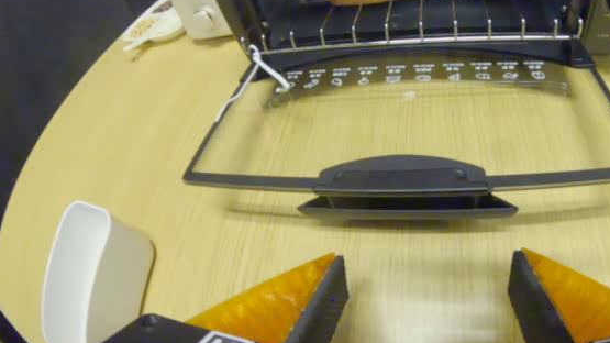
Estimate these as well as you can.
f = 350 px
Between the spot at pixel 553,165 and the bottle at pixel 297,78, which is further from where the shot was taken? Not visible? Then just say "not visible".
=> not visible
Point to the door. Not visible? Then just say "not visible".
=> 417,133
